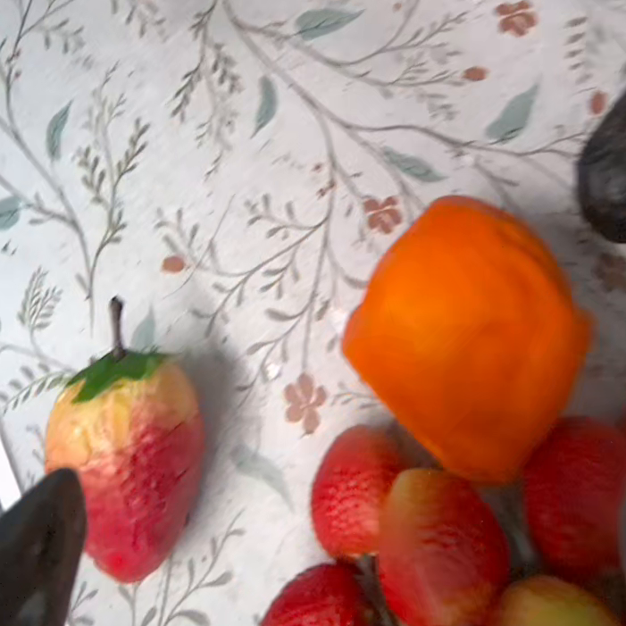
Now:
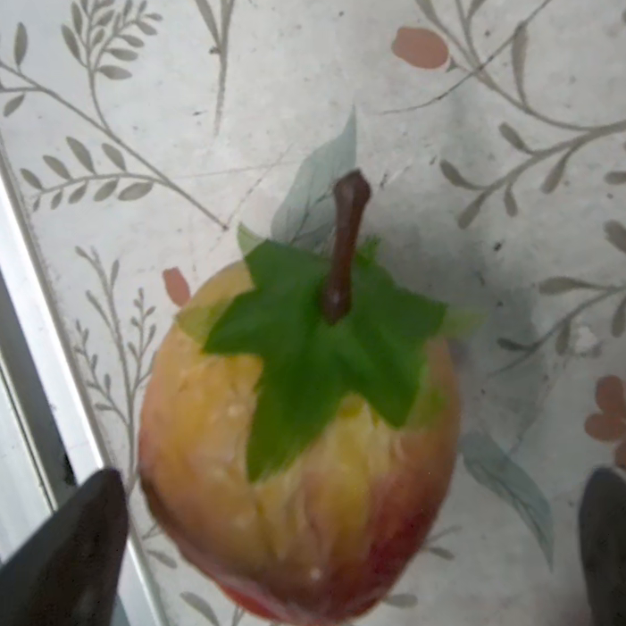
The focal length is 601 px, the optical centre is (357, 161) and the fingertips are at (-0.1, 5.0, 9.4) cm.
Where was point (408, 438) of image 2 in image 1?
[148, 391]
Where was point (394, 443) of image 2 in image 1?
[140, 393]
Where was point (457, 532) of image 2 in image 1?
[244, 513]
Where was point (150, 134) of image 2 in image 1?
[60, 349]
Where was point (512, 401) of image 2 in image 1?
[250, 418]
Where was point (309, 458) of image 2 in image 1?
[101, 405]
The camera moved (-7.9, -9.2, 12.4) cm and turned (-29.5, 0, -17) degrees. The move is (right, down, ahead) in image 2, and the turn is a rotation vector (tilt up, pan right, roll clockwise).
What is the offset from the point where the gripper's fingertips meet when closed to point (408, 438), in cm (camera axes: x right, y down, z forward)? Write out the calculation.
Same point in image 1: (148, 391)
Lens distortion: small
Without the rotation = (148, 391) rotated by (29.5, 0, 17) degrees = (144, 6)
Disparity in y = 6 - 438 = -432 px
Pixels from centre = 6 - 161 = -155 px
Depth = (focal length × move down - pixels from centre × move ahead) / disparity = (601 × (-9.2) - (-155) × 12.4) / (-432) = (-5529.2 - (-1922)) / (-432) = -3607.2 / (-432) = 8.3 cm
Right of the camera ≈ 0.7 cm
Down from the camera ≈ 3.6 cm
Offset = (right, down, depth) - fingertips = (0.7, 3.6, 8.3) - (-0.1, 5.0, 9.4) = (0.8, -1.4, -1.1) cm
Is that point where the fingertips would close? maybe
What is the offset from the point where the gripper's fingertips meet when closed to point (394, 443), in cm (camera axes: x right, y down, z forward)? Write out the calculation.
Same point in image 1: (140, 393)
Lens distortion: small
Without the rotation = (140, 393) rotated by (29.5, 0, 17) degrees = (136, 6)
Disparity in y = 6 - 443 = -437 px
Pixels from centre = 6 - 161 = -155 px
Depth = (focal length × move down - pixels from centre × move ahead) / disparity = (601 × (-9.2) - (-155) × 12.4) / (-437) = (-5529.2 - (-1922)) / (-437) = -3607.2 / (-437) = 8.3 cm
Right of the camera ≈ 0.5 cm
Down from the camera ≈ 3.6 cm
Offset = (right, down, depth) - fingertips = (0.5, 3.6, 8.3) - (-0.1, 5.0, 9.4) = (0.6, -1.4, -1.1) cm
Is that point where the fingertips would close? maybe
